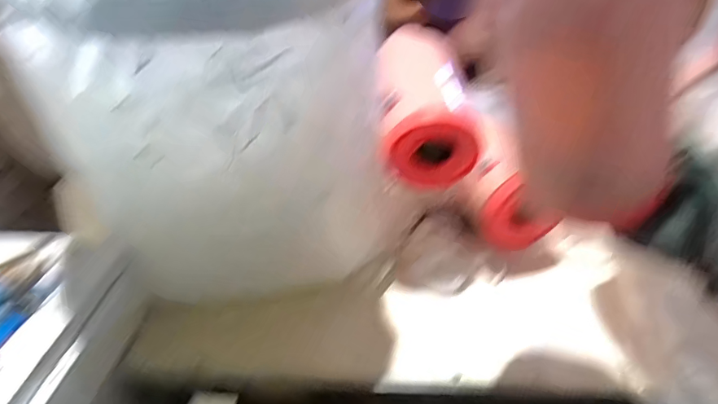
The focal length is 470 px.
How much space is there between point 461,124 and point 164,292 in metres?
0.452

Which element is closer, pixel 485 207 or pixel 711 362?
pixel 711 362

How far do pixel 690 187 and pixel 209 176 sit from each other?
0.436 metres

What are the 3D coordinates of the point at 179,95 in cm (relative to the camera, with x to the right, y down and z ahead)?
(-15.3, -9.1, 40.0)

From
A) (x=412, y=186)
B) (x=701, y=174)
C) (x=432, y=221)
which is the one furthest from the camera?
(x=432, y=221)

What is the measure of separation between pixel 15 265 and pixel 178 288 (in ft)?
0.603

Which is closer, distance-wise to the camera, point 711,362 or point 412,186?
point 711,362

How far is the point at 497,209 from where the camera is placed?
71.8cm

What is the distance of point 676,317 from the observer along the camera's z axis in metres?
0.541

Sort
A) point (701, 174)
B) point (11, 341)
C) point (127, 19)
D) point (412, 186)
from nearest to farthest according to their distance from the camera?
point (127, 19) < point (701, 174) < point (11, 341) < point (412, 186)

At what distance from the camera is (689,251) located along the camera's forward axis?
1.301 ft

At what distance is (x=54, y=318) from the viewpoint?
0.498m

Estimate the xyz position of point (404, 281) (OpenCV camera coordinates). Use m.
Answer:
(0.075, 0.129, 0.765)

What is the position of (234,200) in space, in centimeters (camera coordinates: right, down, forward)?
(-13.7, -0.1, 51.3)

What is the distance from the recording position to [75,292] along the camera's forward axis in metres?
0.535

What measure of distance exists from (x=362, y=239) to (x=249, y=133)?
27.7 cm

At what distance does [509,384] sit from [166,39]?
1.730ft

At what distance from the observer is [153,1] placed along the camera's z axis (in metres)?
0.337

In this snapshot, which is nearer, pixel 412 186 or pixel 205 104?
pixel 205 104

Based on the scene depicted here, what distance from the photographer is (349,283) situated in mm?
671

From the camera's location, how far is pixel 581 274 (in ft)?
2.413

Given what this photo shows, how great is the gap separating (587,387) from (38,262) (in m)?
0.686

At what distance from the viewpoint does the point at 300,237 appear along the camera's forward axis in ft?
1.947
